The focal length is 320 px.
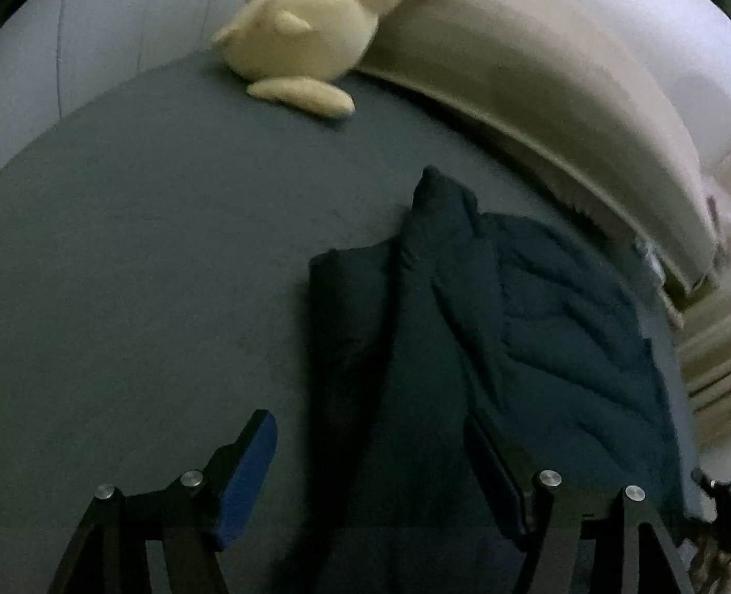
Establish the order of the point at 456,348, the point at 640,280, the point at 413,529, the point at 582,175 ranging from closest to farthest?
the point at 413,529 < the point at 456,348 < the point at 582,175 < the point at 640,280

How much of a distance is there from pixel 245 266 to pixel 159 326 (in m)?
0.067

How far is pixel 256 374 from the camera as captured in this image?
0.162 metres

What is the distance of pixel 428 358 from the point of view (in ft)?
0.490

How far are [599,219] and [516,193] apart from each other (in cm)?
28.1

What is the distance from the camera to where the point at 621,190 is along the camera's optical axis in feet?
1.500

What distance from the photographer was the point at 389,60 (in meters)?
0.442

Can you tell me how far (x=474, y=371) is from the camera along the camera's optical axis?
16.1cm

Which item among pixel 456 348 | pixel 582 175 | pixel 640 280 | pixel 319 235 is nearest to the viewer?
pixel 456 348

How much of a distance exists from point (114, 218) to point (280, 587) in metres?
0.248

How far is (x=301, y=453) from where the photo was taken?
14.8 cm

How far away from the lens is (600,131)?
0.407 m

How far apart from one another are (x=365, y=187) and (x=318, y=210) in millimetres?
67

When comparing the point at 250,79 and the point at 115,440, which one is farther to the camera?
the point at 250,79

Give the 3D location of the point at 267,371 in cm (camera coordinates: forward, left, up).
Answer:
(16.6, 5.4, -4.0)

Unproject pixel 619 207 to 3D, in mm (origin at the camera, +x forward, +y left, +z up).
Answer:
(483, -517, 200)

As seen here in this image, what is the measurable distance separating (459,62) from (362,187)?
36.5 centimetres

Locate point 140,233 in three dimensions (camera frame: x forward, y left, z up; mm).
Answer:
(172, 149, 46)

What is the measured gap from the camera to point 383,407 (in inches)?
5.12

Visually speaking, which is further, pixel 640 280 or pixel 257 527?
pixel 640 280

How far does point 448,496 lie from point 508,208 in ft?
1.347

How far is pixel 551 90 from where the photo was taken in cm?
39.9

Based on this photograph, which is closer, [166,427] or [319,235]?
[166,427]
